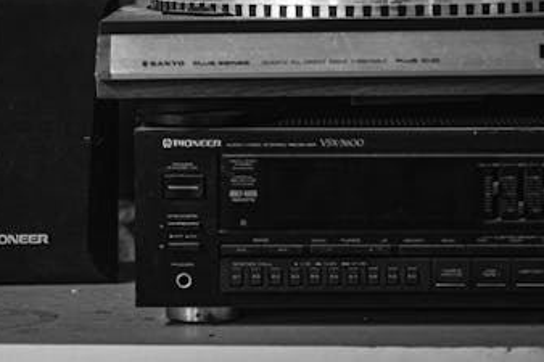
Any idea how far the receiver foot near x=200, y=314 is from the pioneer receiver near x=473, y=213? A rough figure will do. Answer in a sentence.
The vector from the receiver foot near x=200, y=314 to the pioneer receiver near x=473, y=213 has a length of 0.2 m.
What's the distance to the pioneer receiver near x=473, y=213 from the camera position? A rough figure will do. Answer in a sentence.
The pioneer receiver near x=473, y=213 is at a depth of 1.6 m.
